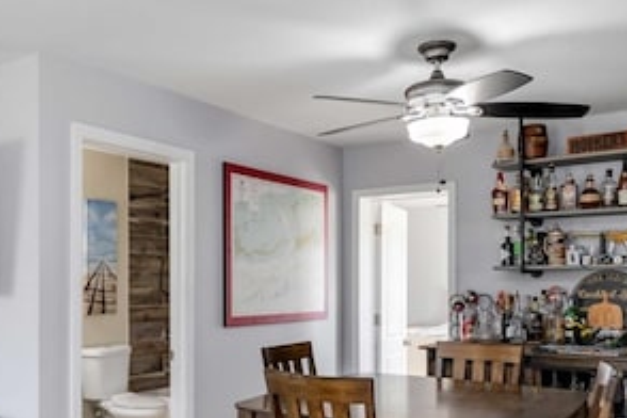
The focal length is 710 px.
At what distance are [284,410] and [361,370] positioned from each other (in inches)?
132

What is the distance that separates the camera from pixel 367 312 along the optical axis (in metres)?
5.49

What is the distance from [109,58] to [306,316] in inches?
91.1

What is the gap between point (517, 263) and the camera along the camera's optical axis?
4.66 metres

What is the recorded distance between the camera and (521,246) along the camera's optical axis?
15.1ft

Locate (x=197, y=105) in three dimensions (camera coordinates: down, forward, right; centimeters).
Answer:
(-57, 413, -67)

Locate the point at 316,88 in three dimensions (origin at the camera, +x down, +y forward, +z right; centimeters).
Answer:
(-63, 391, 1)

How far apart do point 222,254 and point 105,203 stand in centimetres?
206

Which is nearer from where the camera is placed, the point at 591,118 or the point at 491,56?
the point at 491,56

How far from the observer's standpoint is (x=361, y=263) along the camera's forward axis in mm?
5409

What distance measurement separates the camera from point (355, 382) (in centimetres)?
203

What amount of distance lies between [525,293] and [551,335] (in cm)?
35

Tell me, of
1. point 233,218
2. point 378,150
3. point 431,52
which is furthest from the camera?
point 378,150

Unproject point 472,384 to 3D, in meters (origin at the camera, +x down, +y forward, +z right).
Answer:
(0.78, 3.10, 0.70)

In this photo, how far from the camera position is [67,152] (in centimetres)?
333

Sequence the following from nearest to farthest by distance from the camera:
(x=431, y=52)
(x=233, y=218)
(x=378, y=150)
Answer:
(x=431, y=52) < (x=233, y=218) < (x=378, y=150)

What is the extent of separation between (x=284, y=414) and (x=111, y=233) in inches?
160

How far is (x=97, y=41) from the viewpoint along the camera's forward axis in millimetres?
3137

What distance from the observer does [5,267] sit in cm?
330

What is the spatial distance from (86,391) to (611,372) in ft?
12.8

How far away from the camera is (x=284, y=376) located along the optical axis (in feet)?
7.05

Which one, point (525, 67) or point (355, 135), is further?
point (355, 135)

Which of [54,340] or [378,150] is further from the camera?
[378,150]
